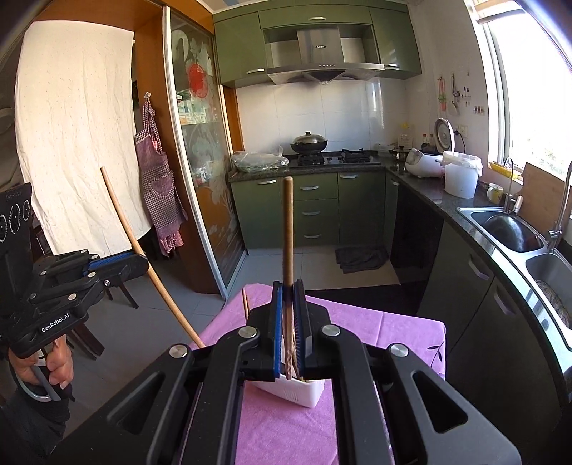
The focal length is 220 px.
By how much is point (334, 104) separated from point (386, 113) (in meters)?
0.549

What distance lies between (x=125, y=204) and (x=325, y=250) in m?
1.699

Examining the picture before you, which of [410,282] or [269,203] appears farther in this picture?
[269,203]

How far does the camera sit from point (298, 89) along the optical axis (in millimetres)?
1787

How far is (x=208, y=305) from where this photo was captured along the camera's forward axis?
62.53 inches

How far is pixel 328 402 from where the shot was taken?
0.327 metres

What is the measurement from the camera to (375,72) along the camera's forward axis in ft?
4.400

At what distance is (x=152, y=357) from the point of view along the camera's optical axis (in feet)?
3.783

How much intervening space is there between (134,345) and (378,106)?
299.5 cm

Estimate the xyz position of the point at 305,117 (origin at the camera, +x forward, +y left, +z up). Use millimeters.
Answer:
(1915, -210, 1150)

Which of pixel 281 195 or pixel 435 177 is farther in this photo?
pixel 281 195

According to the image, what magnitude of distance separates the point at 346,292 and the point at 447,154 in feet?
3.787

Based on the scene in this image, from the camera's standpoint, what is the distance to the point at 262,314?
0.097m

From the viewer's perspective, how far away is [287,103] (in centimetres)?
186.5

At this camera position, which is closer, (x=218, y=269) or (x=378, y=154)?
(x=218, y=269)

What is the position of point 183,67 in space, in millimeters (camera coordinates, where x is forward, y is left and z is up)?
(1003, 655, 1093)

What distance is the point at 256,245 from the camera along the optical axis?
2074 mm
